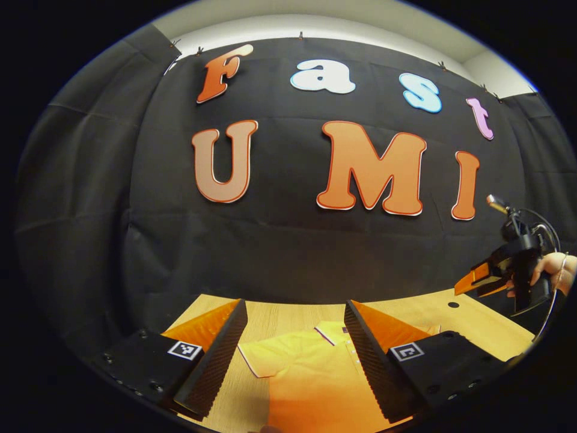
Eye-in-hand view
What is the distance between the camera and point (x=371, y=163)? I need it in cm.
approx. 53.3 centimeters
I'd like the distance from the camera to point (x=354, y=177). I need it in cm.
approx. 55.0 centimeters
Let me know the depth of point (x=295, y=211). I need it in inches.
approx. 23.2 inches
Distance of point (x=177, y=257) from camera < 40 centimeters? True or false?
false
